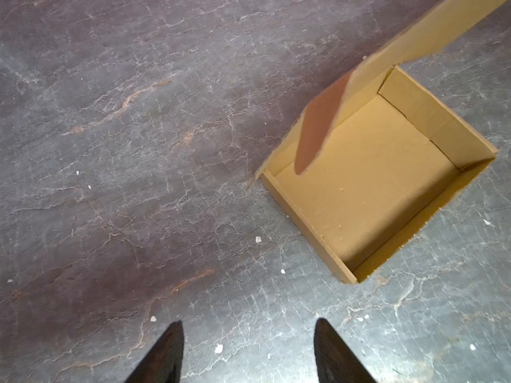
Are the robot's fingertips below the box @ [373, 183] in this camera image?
yes
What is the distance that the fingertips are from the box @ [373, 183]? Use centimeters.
24.9
